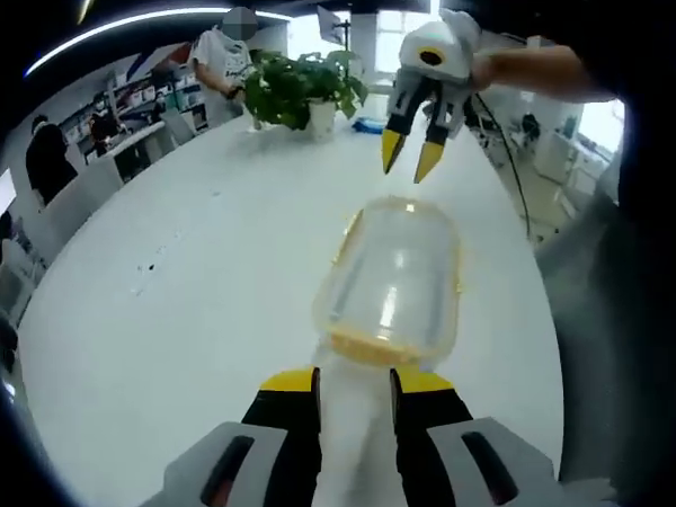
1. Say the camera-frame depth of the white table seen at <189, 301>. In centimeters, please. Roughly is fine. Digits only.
26
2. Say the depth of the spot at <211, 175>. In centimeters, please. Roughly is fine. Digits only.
52
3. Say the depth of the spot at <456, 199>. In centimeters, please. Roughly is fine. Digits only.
41
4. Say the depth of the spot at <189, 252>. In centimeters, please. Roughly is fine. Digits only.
32
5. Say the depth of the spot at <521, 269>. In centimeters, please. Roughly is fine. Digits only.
28
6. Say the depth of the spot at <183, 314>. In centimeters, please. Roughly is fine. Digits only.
24
